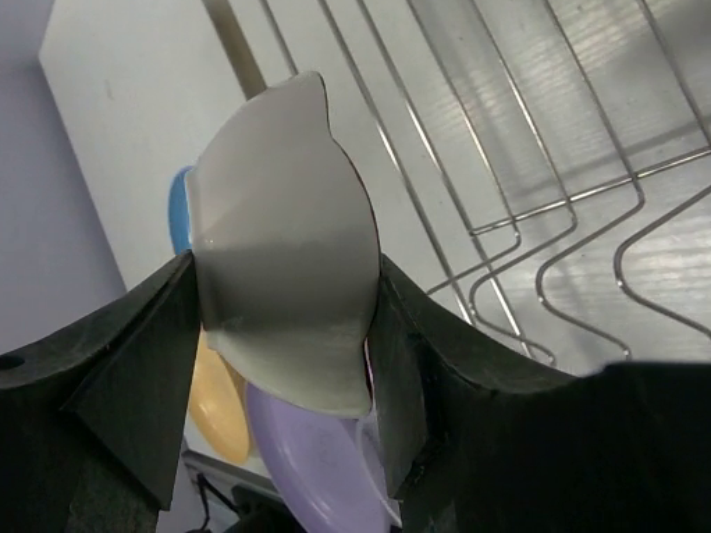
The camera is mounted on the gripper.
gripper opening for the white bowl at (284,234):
4.5 cm.
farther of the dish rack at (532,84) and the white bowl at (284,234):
The dish rack.
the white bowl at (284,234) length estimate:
8.5 cm.
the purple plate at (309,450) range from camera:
54.3 cm.
